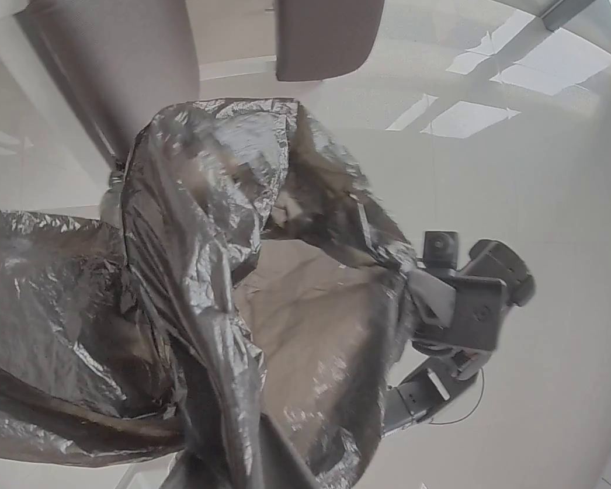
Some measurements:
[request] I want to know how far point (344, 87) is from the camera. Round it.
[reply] 1.06 m
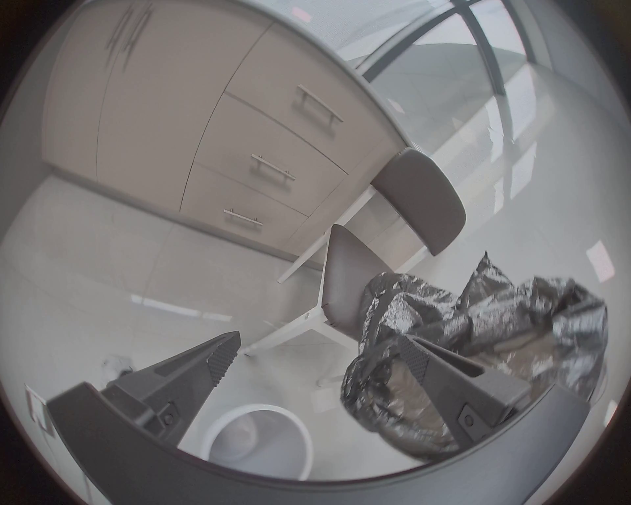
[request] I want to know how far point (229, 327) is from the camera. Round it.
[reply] 0.53 m
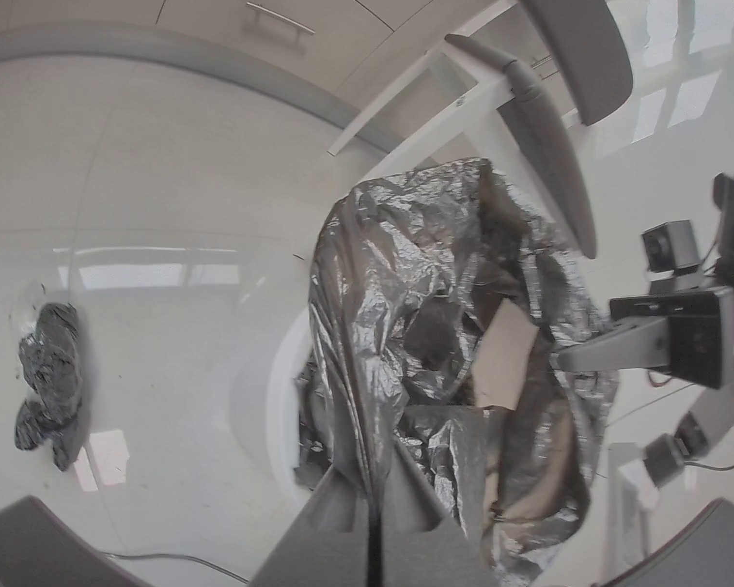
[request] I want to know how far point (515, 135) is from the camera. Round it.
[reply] 0.23 m
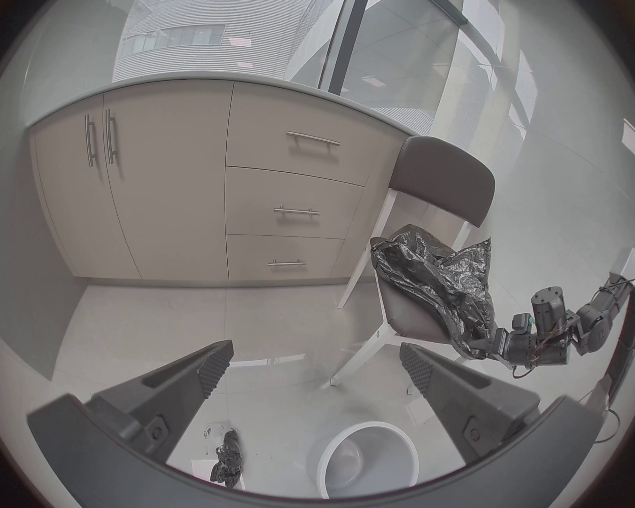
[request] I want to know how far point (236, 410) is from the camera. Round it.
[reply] 0.41 m
